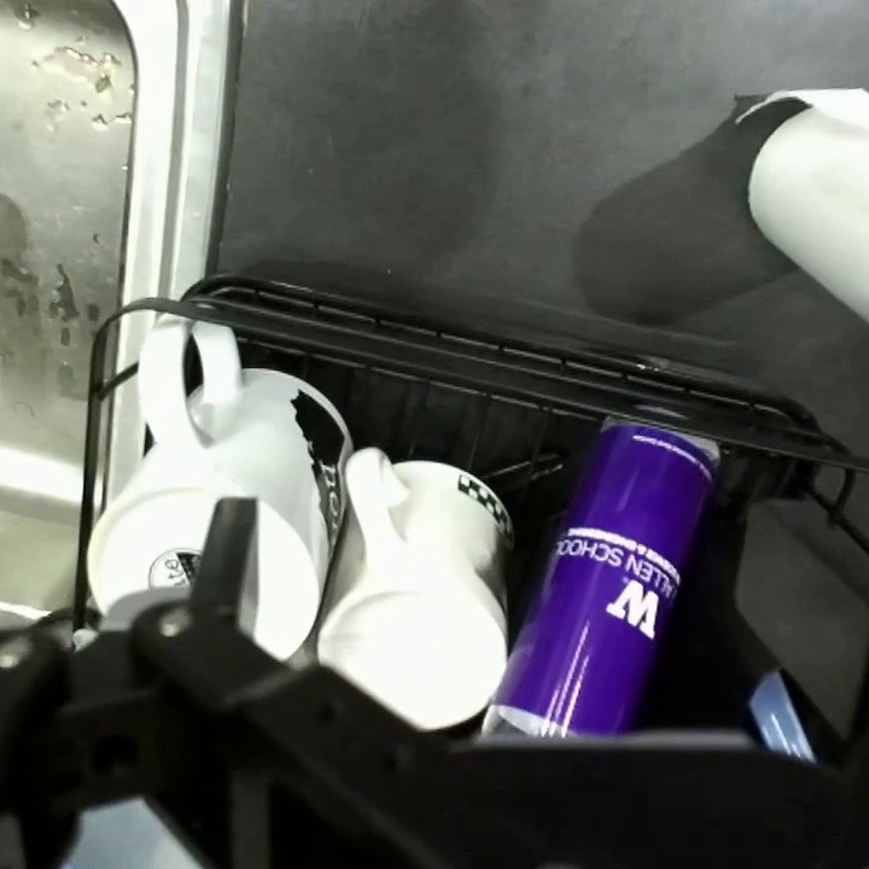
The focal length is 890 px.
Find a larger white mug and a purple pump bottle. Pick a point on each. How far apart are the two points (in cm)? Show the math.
Larger white mug: at (278, 464), depth ≈ 32.1 cm
Purple pump bottle: at (610, 569), depth ≈ 31.2 cm
Difference in the image plane ≈ 12.3 cm
Depth difference = 32.1 − 31.2 = 0.9 cm
Total distance = √(difference in the image plane² + depth difference²) = √(12.3² + 0.9²) = 12.3 cm
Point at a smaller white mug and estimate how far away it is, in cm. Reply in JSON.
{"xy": [431, 629], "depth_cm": 32.2}
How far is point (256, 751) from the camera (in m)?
0.090
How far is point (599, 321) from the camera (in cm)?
41.1
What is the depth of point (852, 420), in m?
0.411
